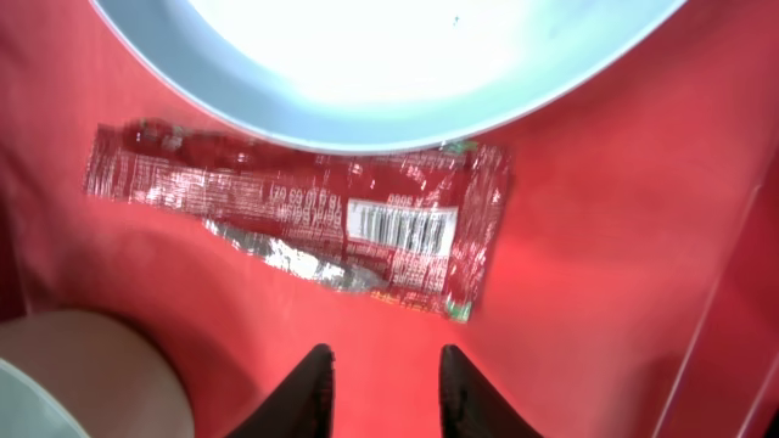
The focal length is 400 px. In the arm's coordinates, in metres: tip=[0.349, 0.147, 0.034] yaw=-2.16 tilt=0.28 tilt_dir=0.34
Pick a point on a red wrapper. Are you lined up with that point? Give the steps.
Red wrapper: at (391, 213)
Where the gripper would land: (410, 297)
Gap right in the picture ≈ -0.005 m
Gap up in the picture ≈ 0.029 m
Picture right, in the arm's axes = (cos(yaw), sin(yaw)) = (cos(-2.16), sin(-2.16)) = (-0.556, -0.831)
Picture up, in the arm's axes = (-sin(yaw), cos(yaw)) = (0.831, -0.556)
Move = gap right × picture right + gap up × picture up = -0.005 × (-0.556, -0.831) + 0.029 × (0.831, -0.556) = (0.027, -0.012) m
Target = tip + move = (0.349, 0.147) + (0.027, -0.012) = (0.376, 0.135) m
Length of the move = √(0.027² + (-0.012)²) = 0.030 m
Lined up (within 0.02 m)? 0.030 ≥ 0.02, so no
